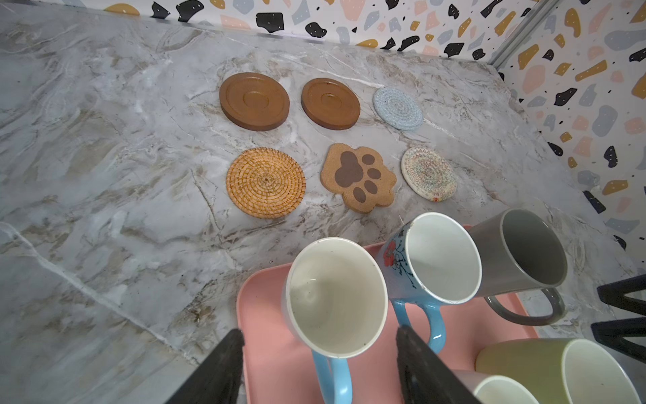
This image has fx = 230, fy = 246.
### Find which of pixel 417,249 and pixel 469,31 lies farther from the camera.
pixel 469,31

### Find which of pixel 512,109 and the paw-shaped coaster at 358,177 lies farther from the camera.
pixel 512,109

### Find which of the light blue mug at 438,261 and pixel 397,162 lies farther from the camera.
pixel 397,162

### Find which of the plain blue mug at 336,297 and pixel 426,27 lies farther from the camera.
pixel 426,27

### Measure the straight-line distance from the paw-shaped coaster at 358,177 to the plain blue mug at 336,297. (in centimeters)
17.5 cm

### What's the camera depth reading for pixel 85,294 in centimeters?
21.9 cm

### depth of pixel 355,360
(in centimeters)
25.3 cm

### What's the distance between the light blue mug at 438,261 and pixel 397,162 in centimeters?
19.7 cm

